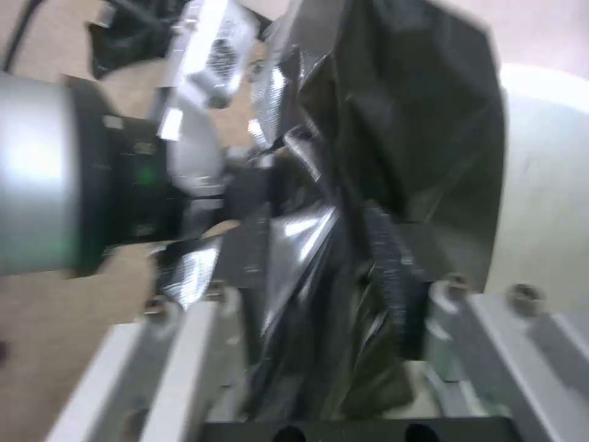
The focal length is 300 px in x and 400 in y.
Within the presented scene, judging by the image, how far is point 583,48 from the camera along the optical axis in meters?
0.372

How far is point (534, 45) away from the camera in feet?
1.318

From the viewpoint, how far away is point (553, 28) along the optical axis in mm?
379

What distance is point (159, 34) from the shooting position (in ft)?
2.302

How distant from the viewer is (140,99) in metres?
0.685

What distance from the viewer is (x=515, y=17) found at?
0.399m

